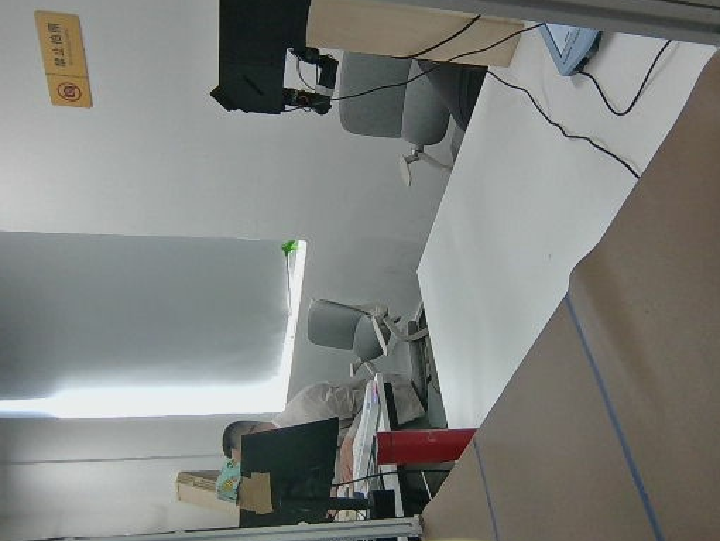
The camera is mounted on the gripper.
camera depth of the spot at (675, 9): 48 cm
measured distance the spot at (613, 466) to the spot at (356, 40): 84 cm
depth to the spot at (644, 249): 66 cm
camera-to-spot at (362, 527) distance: 136 cm
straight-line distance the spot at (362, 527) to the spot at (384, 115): 156 cm
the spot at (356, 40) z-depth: 118 cm
